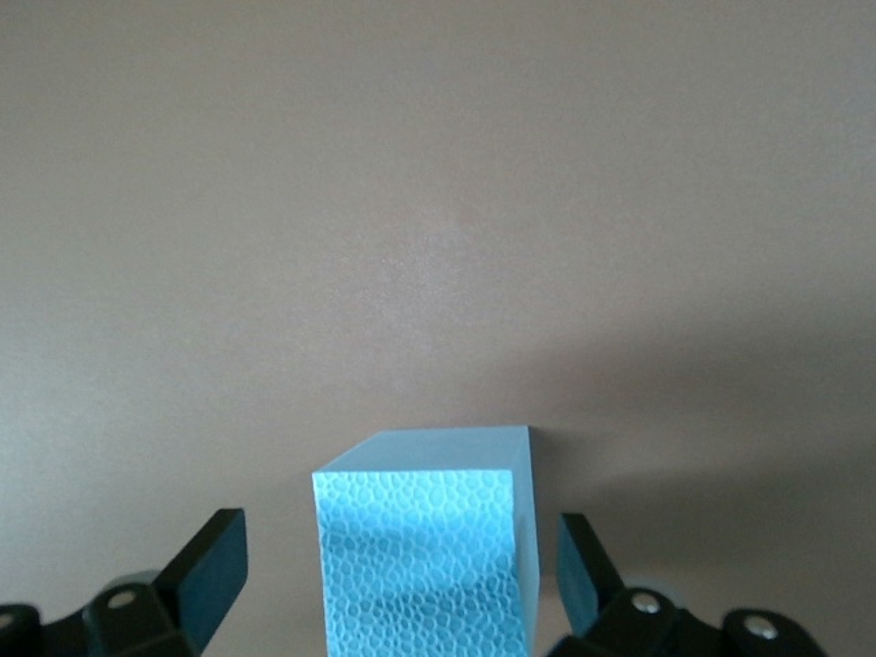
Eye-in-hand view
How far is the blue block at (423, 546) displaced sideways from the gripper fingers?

right: 0.006 metres

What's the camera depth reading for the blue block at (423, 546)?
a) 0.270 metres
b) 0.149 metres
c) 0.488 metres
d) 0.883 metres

b) 0.149 metres

